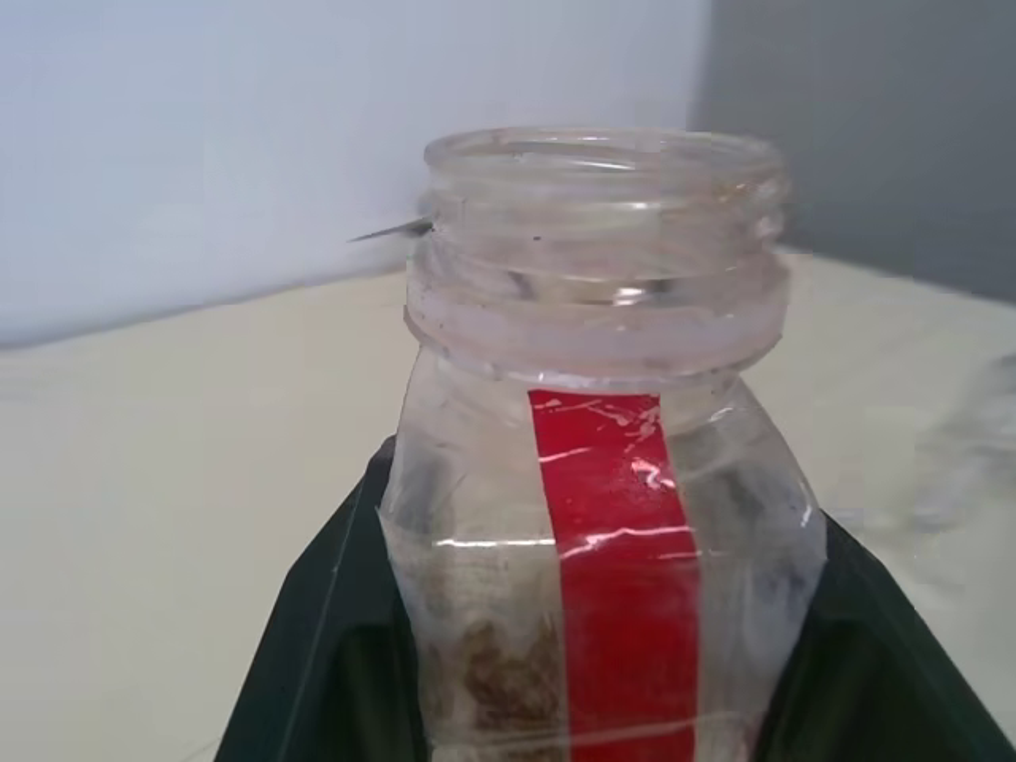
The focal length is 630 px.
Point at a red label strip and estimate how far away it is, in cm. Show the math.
Location: (623, 532)
Endpoints: (560, 582), (698, 566)
Apparent size = √((698 - 560)² + (582 - 566)²) = 139 px
Real size ≈ 1.3 cm
Depth = focal length · real size / apparent size = 630 · 1.3 / 139 = 5.9 cm
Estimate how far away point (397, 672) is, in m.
0.06
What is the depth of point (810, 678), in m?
0.06
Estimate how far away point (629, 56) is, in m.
0.76
